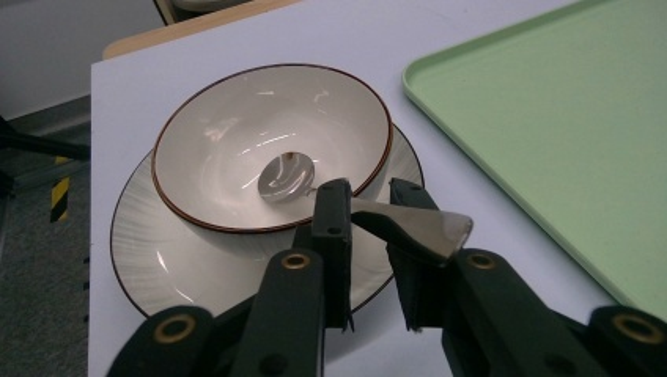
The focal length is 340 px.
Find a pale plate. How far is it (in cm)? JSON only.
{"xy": [180, 269], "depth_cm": 18.8}
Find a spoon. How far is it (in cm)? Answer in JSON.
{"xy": [434, 231], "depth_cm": 8.0}
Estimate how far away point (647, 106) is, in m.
0.250
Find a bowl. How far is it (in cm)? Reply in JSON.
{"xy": [285, 107], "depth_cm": 20.7}
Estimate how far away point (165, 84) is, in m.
0.330
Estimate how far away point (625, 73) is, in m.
0.275
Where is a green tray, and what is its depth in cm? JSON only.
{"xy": [543, 95], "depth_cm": 26.8}
